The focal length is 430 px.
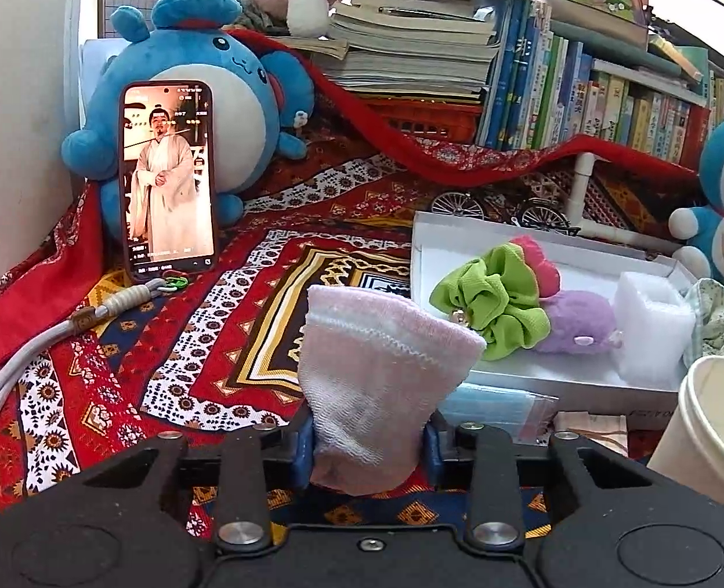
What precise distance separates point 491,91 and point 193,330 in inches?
17.28

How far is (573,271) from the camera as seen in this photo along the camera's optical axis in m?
0.393

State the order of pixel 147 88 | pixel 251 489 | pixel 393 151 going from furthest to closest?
pixel 393 151
pixel 147 88
pixel 251 489

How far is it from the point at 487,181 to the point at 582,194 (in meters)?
0.136

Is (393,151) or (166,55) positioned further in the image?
(393,151)

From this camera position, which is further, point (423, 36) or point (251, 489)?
point (423, 36)

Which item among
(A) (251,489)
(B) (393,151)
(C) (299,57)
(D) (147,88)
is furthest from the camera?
(B) (393,151)

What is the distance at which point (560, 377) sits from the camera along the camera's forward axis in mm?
256

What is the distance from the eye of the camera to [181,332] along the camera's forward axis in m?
0.265

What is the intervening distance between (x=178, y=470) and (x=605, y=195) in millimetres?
605

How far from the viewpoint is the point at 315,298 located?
0.142 m

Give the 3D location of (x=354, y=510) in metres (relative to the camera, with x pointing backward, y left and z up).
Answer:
(-0.169, 0.004, -0.092)

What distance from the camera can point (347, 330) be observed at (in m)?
0.134

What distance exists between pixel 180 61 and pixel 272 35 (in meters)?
0.157

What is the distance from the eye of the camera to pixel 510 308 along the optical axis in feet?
0.850

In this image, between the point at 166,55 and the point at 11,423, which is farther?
the point at 166,55

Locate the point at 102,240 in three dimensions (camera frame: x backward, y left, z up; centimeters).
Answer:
(-32.3, 22.3, 4.7)

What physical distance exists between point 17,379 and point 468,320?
285 mm

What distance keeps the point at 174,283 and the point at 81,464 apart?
0.574 ft

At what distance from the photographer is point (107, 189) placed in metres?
0.331

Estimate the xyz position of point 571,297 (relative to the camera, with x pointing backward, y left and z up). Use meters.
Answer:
(-0.274, -0.144, -0.002)

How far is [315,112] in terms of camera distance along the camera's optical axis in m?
0.458

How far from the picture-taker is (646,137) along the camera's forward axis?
1.670ft
